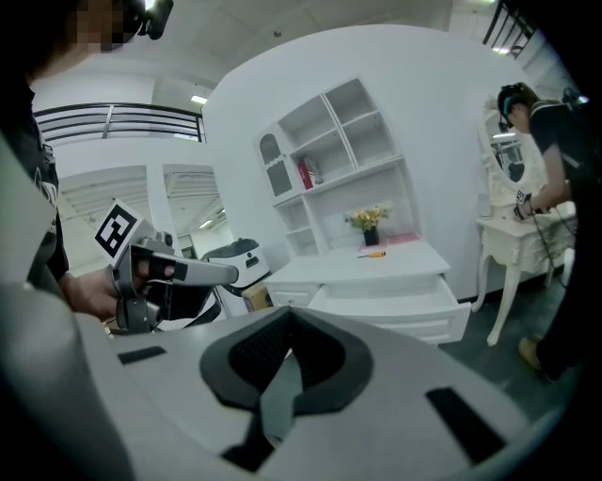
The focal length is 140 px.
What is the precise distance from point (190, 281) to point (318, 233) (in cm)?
101.3

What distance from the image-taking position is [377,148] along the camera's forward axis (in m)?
0.866

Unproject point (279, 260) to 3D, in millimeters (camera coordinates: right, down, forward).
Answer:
(-157, 243, 1629)

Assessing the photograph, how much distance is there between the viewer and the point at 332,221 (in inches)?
47.67

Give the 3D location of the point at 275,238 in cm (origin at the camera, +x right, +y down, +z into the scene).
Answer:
(-20.5, -1.8, 158.1)

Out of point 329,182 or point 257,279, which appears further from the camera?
point 257,279

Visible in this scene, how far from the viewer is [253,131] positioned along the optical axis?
53.74 inches

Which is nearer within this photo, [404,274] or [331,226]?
[404,274]

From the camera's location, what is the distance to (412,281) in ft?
1.573

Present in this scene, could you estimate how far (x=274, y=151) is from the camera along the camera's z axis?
1046mm

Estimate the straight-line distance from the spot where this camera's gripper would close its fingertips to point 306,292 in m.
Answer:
0.725

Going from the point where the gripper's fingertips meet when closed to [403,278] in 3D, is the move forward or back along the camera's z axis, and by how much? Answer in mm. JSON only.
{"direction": "forward", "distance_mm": 382}

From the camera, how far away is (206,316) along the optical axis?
0.911 metres

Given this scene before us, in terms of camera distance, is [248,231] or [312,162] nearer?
[312,162]

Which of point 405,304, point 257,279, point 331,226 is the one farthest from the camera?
point 257,279

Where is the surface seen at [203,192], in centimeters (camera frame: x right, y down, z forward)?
(-215.3, -114.9, 299.8)

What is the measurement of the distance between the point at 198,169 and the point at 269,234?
5.388 ft

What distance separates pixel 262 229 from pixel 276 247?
268 mm

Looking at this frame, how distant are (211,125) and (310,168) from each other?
2.111 metres

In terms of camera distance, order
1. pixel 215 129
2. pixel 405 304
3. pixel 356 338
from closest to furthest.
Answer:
pixel 356 338, pixel 405 304, pixel 215 129

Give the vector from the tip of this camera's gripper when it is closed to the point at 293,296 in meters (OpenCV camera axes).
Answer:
(0.005, 0.298, 0.735)

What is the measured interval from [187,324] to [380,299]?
1.177 m

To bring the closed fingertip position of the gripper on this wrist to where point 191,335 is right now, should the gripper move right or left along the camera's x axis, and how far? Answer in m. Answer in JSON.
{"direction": "left", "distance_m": 0.047}

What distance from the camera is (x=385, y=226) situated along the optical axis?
3.247 ft

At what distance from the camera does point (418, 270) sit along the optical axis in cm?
46.8

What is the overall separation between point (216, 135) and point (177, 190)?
146.7cm

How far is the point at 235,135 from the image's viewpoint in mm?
1520
